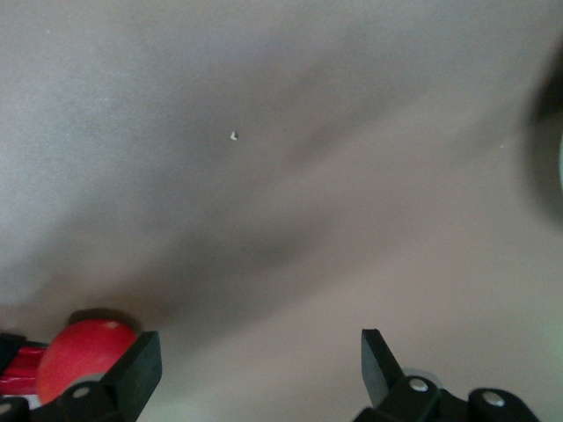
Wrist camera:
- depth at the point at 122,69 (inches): 7
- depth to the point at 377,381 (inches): 5
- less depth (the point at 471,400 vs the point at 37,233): point at 471,400
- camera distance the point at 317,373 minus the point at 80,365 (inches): 4
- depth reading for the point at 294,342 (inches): 13
